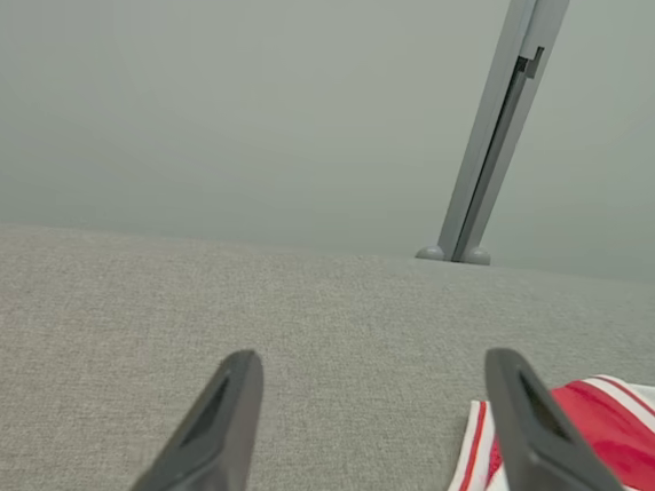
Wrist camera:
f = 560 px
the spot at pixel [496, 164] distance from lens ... 27.7 in
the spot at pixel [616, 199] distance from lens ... 29.2 in
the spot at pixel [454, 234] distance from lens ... 29.4 in
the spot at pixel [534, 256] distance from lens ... 30.8 in
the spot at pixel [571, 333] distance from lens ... 14.3 in
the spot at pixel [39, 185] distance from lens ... 25.3 in
